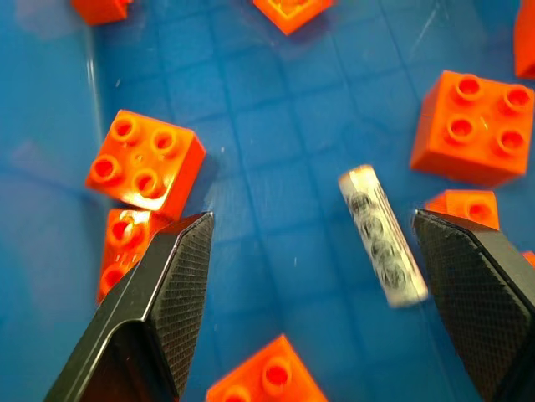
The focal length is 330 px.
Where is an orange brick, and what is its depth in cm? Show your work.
Location: (476, 121)
Edge pixels: (465, 181), (486, 79)
Span in pixels = √((486 - 465)² + (181 - 79)²) = 104 px
Physical span ≈ 3.7 cm
Depth = focal length × physical span / span in pixels = 330 × 3.7 / 104 = 11.7 cm
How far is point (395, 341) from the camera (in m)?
0.117
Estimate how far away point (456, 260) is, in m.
0.079
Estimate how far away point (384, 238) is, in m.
0.114
